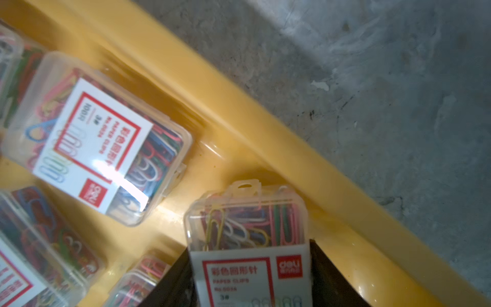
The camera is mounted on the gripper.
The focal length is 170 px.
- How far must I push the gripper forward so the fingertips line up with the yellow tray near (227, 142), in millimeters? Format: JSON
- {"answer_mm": 30}
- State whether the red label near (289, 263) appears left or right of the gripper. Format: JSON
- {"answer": "right"}
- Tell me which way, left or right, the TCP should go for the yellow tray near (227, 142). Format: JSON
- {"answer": "left"}
